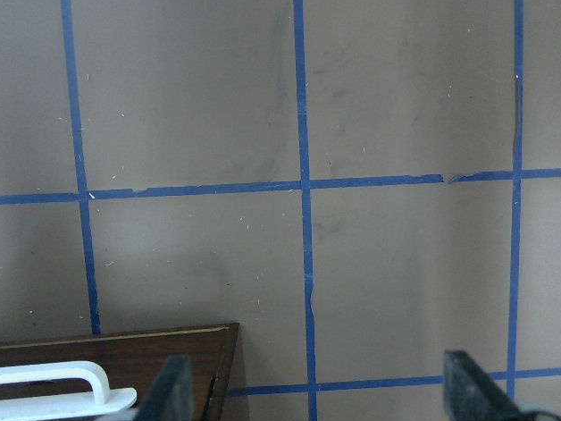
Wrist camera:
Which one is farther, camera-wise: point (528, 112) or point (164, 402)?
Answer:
point (528, 112)
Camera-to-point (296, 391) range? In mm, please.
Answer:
490
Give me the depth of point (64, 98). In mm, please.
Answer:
441
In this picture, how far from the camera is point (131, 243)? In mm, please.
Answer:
462
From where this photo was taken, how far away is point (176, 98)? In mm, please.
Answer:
444
